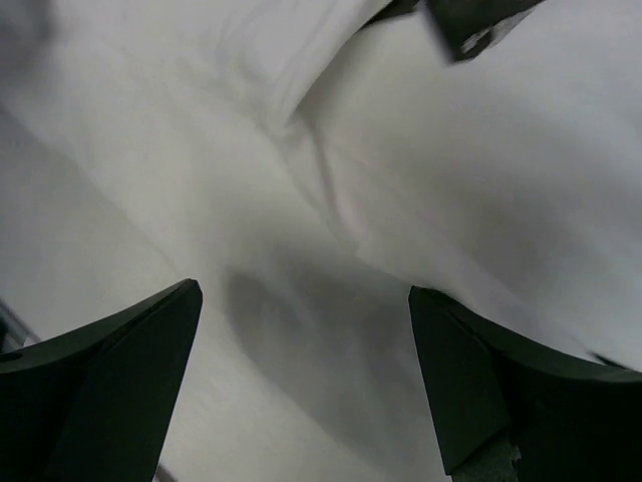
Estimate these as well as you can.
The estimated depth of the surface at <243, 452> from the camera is 22.0 centimeters.
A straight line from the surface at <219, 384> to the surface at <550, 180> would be 18.1 centimeters long.
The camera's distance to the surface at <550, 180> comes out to 11.8 centimeters.
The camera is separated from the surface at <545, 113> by 11.3 centimeters.
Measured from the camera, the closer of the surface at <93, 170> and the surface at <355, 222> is the surface at <355, 222>.
